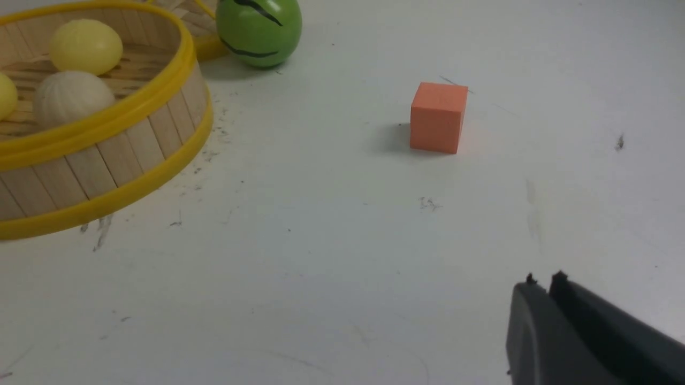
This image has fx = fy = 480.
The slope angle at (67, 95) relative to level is 25 degrees.
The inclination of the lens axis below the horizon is 43 degrees.
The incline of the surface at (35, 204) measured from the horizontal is 90 degrees.
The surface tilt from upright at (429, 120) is 3 degrees.
